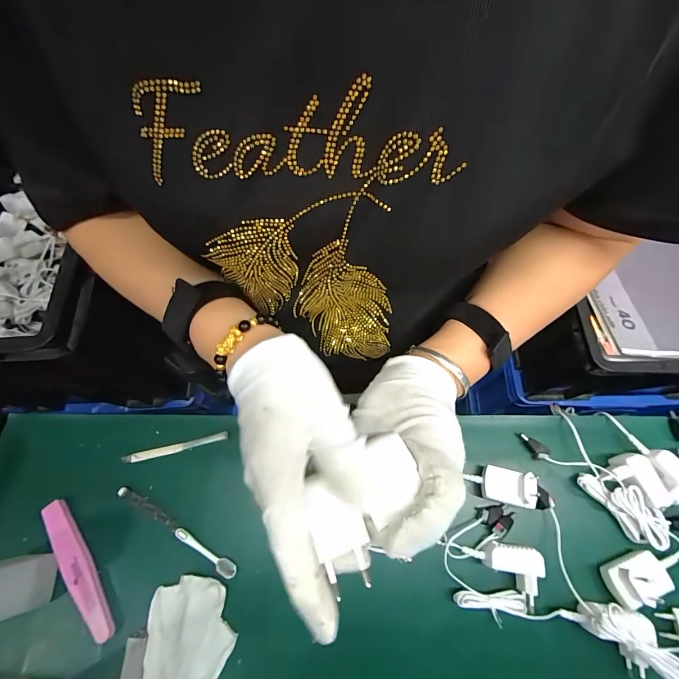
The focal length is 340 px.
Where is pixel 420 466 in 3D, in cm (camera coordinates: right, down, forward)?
(4.6, 7.2, 19.2)

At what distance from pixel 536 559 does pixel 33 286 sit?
2.928 ft

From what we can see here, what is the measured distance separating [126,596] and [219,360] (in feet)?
1.257

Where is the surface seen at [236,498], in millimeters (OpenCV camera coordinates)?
(-138, 213, 455)

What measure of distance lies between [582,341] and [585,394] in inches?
8.86

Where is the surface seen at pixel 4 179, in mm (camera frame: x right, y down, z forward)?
(-687, -328, 697)

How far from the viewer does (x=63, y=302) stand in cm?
38.4

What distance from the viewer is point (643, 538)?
1.315 feet

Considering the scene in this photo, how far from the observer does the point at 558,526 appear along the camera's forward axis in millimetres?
408

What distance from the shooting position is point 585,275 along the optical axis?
0.280 metres

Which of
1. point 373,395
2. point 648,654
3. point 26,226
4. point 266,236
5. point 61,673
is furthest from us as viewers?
point 26,226

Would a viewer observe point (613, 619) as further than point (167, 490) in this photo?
No

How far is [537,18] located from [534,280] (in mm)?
165

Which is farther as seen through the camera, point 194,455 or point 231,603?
point 194,455

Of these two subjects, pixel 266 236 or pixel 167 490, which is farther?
pixel 167 490

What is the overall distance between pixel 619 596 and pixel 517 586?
0.104 metres

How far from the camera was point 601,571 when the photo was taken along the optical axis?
393mm

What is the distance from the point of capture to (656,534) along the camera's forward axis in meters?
0.392

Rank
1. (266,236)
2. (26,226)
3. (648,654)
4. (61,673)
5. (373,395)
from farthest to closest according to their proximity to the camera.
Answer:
1. (26,226)
2. (61,673)
3. (648,654)
4. (373,395)
5. (266,236)

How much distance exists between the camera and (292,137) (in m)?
0.154

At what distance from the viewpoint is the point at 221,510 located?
445mm

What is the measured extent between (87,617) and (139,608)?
5.8 cm

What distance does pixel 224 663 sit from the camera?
378 mm
